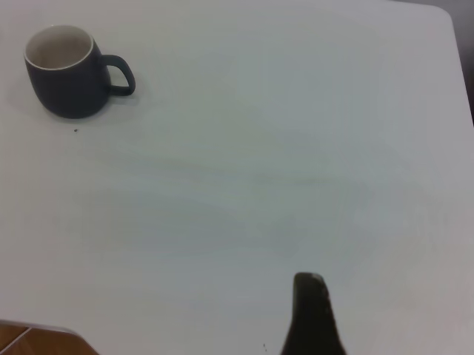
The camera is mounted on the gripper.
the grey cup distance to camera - 52 centimetres
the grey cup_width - 9 centimetres
